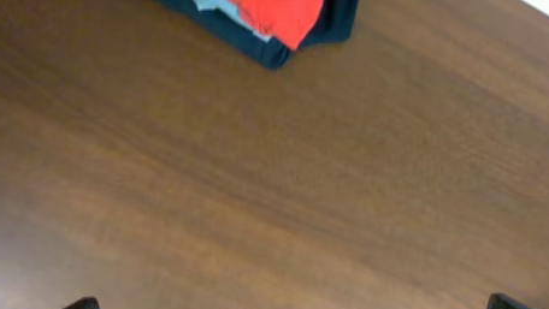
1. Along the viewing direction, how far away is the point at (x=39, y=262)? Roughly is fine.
41 cm.
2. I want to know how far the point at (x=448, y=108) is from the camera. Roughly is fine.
49 cm.
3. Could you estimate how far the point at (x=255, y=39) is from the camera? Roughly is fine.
44 cm.
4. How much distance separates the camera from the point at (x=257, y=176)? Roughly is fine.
45 cm.
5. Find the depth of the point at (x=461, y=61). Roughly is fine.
51 cm.
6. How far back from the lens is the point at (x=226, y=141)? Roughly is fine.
45 cm.
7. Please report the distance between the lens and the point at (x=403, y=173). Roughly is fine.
47 cm.
